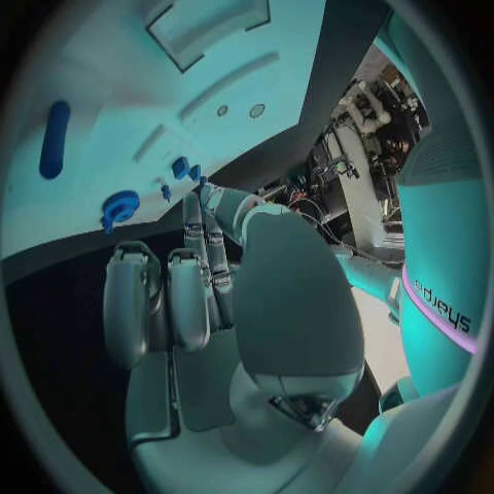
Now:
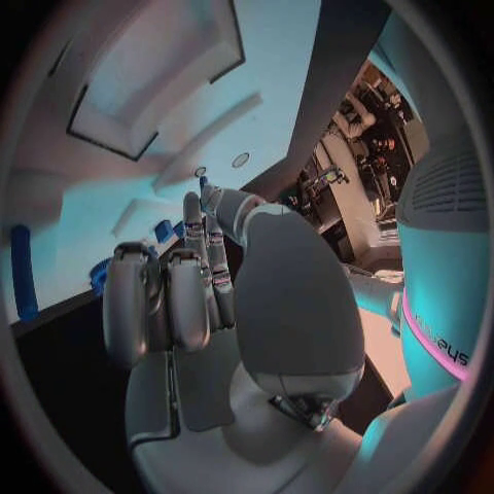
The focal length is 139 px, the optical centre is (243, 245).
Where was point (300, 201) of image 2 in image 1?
[308, 180]
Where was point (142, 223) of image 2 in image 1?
[163, 153]
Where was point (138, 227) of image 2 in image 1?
[158, 157]
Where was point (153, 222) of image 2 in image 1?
[172, 156]
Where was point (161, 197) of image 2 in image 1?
[185, 128]
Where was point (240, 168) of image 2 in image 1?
[256, 119]
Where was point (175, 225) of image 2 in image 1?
[191, 168]
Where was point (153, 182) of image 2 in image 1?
[183, 110]
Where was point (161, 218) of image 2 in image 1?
[180, 153]
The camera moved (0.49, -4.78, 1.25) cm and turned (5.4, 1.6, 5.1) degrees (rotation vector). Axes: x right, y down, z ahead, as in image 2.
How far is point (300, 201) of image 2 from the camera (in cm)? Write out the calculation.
Same point in image 1: (308, 180)
Lens distortion: too large to triangulate
Depth by eye ≈ 57.5 cm
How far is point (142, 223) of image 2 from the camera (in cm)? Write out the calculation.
Same point in image 1: (163, 153)
Lens distortion: too large to triangulate
Depth by eye ≈ 13.3 cm
